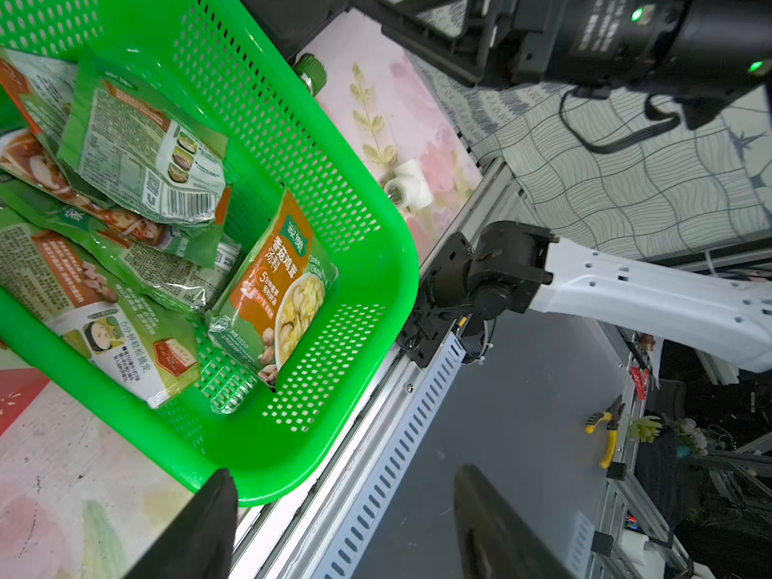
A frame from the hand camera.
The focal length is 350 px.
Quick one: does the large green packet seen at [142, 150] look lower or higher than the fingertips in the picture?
higher
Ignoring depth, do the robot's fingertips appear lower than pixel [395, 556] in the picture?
no
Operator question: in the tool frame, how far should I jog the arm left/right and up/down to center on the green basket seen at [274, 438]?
left: 2.2 inches, down: 5.4 inches
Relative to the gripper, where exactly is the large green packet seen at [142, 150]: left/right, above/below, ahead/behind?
left: 5.8 inches, up: 2.2 inches, forward: 8.1 inches
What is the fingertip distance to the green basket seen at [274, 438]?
7.9 inches
